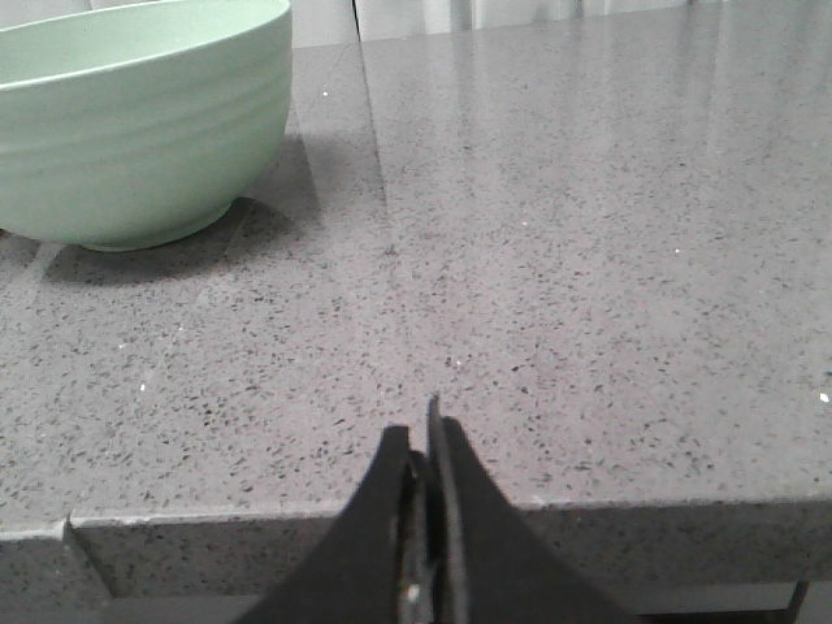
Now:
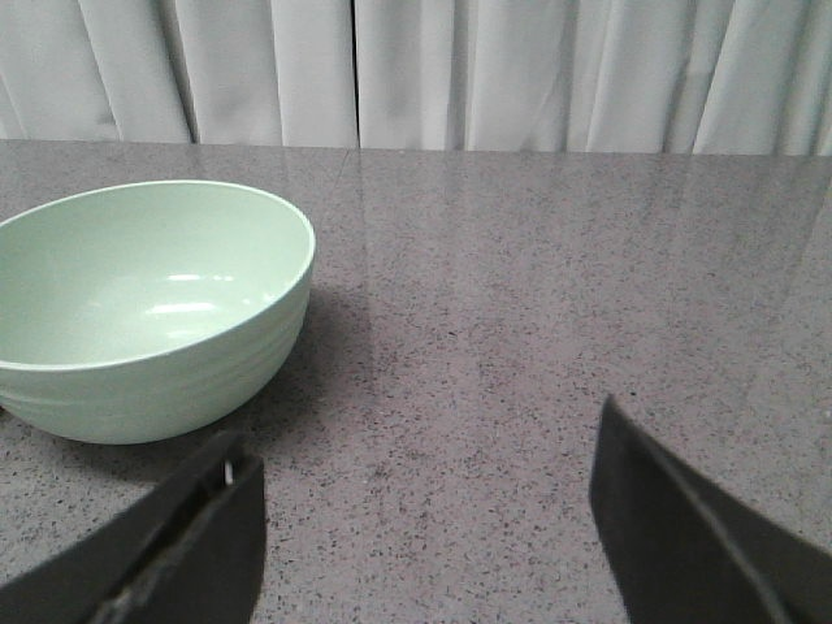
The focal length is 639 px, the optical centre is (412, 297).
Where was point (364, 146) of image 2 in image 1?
[365, 39]
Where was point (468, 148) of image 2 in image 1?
[476, 28]
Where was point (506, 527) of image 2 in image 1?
[540, 276]
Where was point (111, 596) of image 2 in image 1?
on the gripper
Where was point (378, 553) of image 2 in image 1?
[390, 310]
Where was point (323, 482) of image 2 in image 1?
[323, 266]
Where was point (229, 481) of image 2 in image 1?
on the gripper
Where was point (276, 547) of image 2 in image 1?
[270, 318]
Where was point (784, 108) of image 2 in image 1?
out of view
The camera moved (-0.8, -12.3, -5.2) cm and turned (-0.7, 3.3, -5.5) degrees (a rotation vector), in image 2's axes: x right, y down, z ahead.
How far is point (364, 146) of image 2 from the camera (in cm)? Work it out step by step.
Same point in image 1: (365, 39)
Lens distortion: small
Without the rotation = (365, 39) rotated by (0.7, -3.3, 5.5) degrees = (353, 23)
Shift in y = 23 − 146 = -123 px
Pixels from centre = 23 − 297 = -274 px
Depth = (focal length × move down − pixels from centre × move ahead) / shift = (639 × (-12.3) − (-274) × (-5.2)) / (-123) = (-7859.7 − 1424.8) / (-123) = -9284.5 / (-123) = 75.5 cm
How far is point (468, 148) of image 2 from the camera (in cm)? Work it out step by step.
Same point in image 1: (476, 28)
Lens distortion: small
Without the rotation = (476, 28) rotated by (0.7, -3.3, 5.5) degrees = (465, 26)
Shift in y = 26 − 148 = -122 px
Pixels from centre = 26 − 297 = -271 px
Depth = (focal length × move down − pixels from centre × move ahead) / shift = (639 × (-12.3) − (-271) × (-5.2)) / (-122) = (-7859.7 − 1409.2) / (-122) = -9268.9 / (-122) = 76.0 cm
